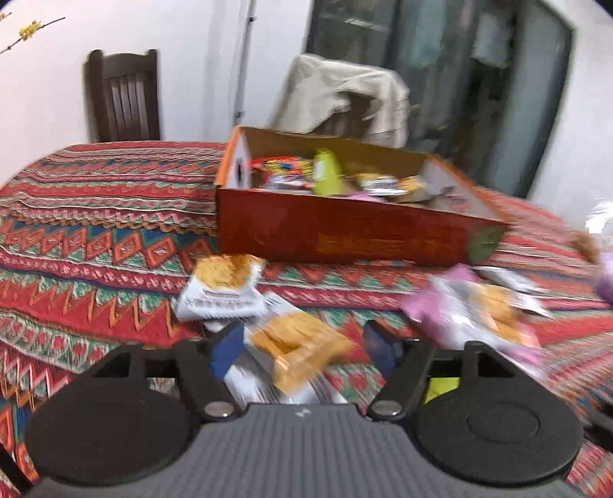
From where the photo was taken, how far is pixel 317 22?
1343 mm

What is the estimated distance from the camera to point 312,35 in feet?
4.625

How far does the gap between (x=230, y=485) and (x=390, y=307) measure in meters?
0.214

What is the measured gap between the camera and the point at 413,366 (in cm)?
7.8

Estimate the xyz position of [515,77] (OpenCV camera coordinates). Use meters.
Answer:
(1.679, -1.418, 1.463)

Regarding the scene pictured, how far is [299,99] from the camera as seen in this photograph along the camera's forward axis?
3.331 feet

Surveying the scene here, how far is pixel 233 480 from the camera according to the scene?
38 millimetres

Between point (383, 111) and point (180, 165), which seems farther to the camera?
point (383, 111)

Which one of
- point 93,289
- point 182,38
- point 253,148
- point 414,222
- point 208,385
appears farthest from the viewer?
point 182,38

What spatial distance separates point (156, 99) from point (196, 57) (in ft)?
2.160

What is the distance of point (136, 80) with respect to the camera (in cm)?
66.9

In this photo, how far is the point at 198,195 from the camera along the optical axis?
33.4 cm

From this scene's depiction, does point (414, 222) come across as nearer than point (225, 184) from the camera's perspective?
No

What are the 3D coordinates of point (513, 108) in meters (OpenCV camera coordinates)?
(1.708, -1.200, 1.629)

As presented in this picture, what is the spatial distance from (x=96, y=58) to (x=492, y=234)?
857 mm

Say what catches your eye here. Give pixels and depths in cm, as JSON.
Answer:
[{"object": "woven cloth", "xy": [96, 230], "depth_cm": 24.7}]

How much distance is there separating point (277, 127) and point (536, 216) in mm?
982

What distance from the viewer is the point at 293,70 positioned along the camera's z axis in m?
0.985
